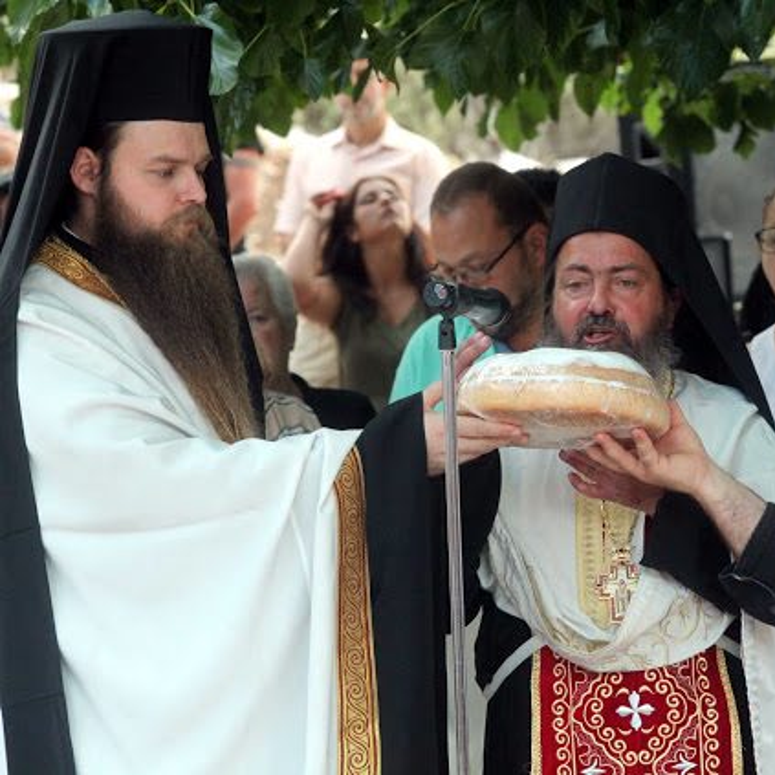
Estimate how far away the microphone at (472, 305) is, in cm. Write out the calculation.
Edges: (423, 298), (510, 313)
Actual size across the view ~ 19.0 cm
Size in the image = sqrt((510 - 423)**2 + (313 - 298)**2) = 88 px
Focal length ~ 1670 px
Depth = focal length * actual size / size in the image = 1670 * 19.0 / 88 = 360.6 cm
